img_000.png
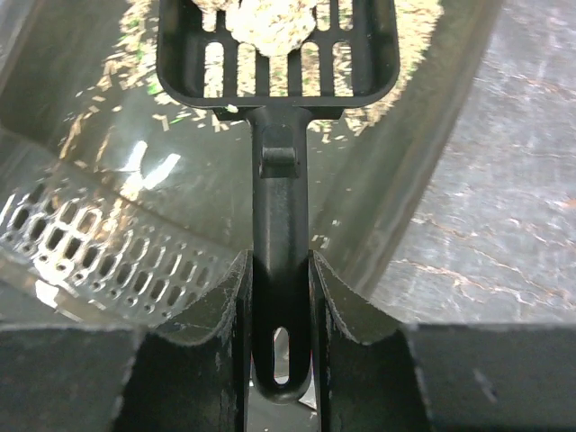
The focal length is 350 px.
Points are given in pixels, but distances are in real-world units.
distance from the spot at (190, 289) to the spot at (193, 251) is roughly 22 millimeters
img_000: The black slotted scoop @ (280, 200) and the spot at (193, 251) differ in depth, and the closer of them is the black slotted scoop @ (280, 200).
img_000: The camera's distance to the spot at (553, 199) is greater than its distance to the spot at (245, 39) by 154 millimeters.
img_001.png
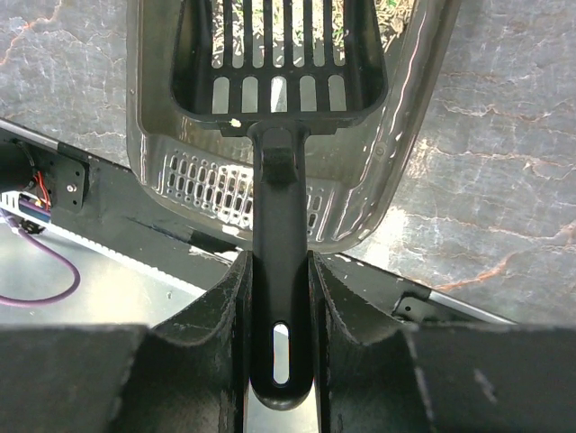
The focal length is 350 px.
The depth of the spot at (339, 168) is 363 millimeters.
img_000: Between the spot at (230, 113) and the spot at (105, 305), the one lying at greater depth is the spot at (105, 305).
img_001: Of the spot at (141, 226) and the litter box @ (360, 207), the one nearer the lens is the litter box @ (360, 207).
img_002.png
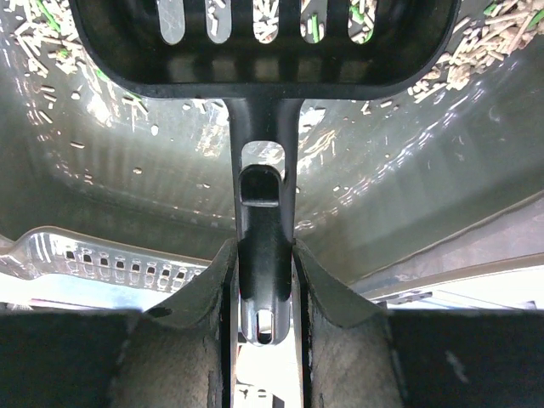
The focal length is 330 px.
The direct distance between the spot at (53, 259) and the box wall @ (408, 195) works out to 229 millimeters.
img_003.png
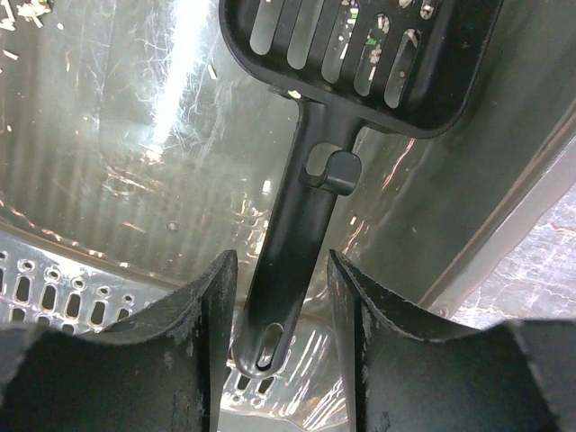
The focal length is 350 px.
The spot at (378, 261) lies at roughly 199 millimeters from the camera.
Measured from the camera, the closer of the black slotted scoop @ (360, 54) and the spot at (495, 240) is the spot at (495, 240).
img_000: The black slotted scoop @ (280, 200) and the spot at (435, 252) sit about 217 millimeters from each other.
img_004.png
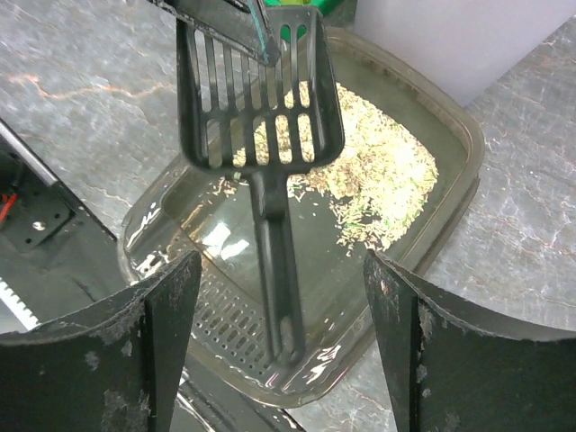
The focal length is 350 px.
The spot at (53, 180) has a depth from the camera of 421 millimeters.
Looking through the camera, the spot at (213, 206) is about 417 millimeters away.
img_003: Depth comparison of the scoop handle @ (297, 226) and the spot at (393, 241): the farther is the spot at (393, 241).
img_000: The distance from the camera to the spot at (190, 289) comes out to 200 millimeters.
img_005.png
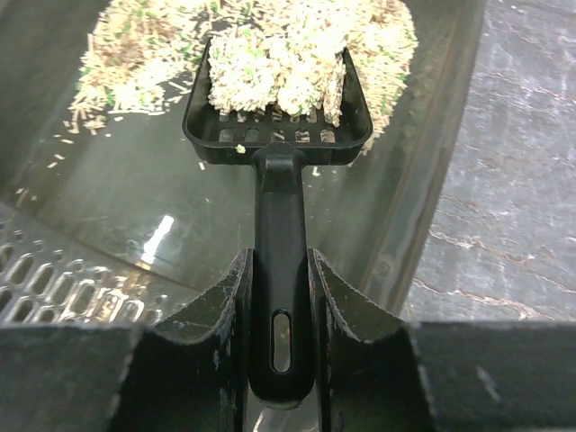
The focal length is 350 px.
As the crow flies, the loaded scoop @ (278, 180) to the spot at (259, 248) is 35 millimeters.
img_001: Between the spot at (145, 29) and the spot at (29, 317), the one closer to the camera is the spot at (145, 29).
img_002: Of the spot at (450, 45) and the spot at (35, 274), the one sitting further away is the spot at (35, 274).
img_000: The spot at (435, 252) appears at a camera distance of 303 millimeters.
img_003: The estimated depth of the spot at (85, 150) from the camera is 185 millimeters.
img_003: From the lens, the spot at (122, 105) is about 176 millimeters away.
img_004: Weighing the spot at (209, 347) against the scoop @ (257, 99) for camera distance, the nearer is the scoop @ (257, 99).
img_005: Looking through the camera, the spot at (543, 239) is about 273 millimeters away.
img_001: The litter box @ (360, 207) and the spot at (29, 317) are 566 millimeters apart.
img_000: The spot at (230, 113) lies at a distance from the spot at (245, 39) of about 45 millimeters.
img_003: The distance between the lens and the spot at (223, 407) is 169 millimeters.
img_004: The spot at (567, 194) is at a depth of 434 millimeters.
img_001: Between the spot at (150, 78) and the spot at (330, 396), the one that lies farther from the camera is the spot at (150, 78).
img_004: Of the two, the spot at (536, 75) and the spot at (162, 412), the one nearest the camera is the spot at (162, 412).
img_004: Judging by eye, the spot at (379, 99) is 424 millimeters from the camera.
